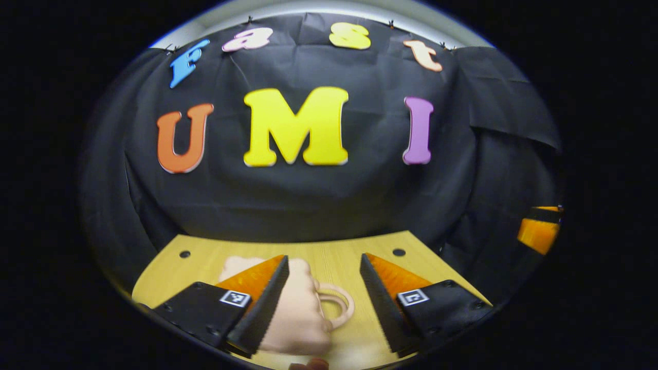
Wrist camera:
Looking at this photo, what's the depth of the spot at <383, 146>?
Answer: 54.1 centimeters
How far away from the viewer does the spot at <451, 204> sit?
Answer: 65.0 centimeters
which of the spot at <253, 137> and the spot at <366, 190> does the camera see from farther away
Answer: the spot at <366, 190>
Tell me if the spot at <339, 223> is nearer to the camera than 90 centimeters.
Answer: yes
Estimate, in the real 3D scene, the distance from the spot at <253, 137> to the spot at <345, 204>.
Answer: 40.3 centimeters
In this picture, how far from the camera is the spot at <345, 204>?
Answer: 57.2 centimeters
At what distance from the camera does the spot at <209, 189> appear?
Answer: 46.7 centimeters
